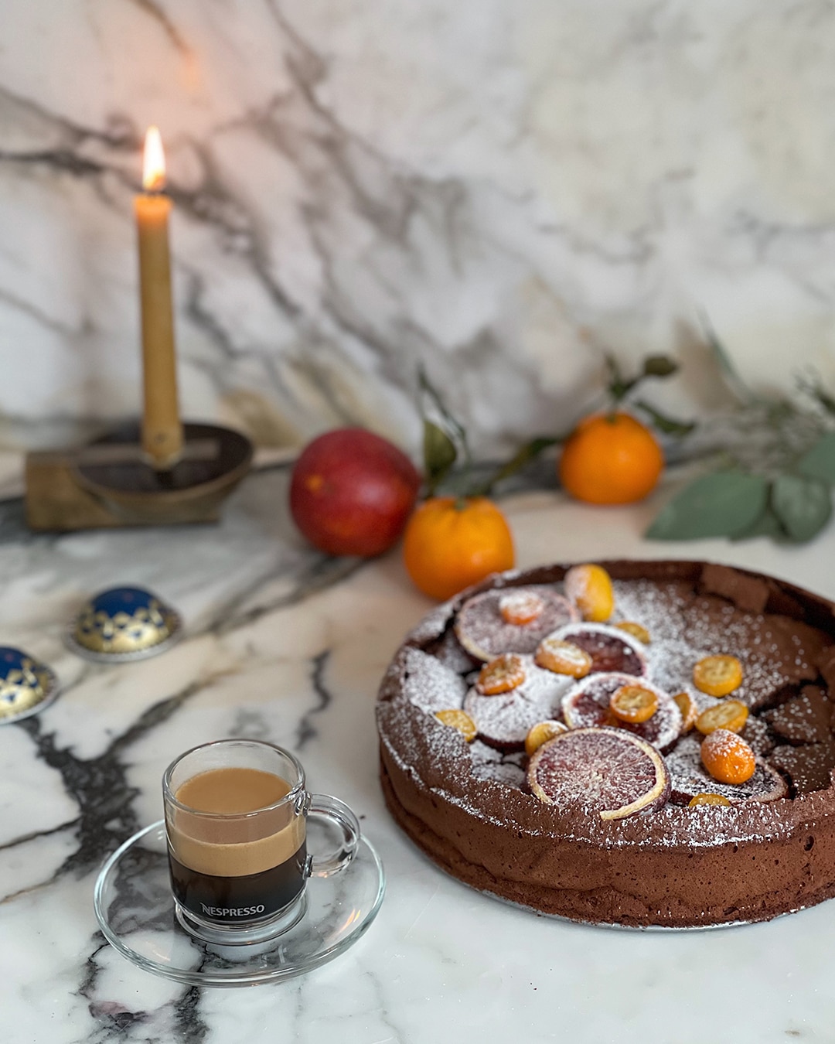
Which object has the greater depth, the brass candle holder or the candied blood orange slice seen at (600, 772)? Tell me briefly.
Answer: The brass candle holder.
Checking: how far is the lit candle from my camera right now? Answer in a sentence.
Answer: That's 40.7 in.
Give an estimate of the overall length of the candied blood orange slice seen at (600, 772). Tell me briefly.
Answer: Roughly 2.5 in at its longest.
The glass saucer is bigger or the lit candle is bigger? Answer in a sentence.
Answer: The lit candle is bigger.
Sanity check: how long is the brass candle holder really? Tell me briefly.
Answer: Roughly 5.4 in.
